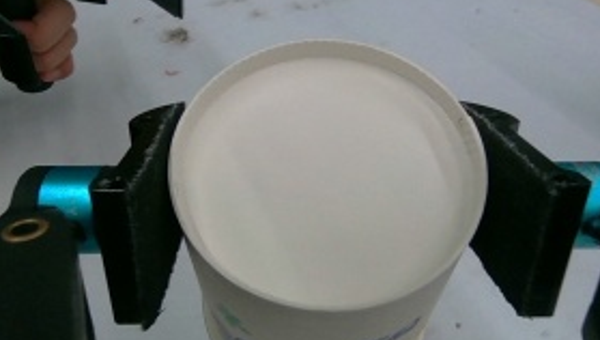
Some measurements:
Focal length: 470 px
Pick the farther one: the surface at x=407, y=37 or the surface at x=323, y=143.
The surface at x=407, y=37

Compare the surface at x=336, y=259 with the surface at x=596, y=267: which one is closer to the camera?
The surface at x=336, y=259

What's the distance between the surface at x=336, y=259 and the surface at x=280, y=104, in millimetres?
33 mm

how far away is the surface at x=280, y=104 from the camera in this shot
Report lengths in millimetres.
94 mm

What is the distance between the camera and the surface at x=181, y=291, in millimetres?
232 mm

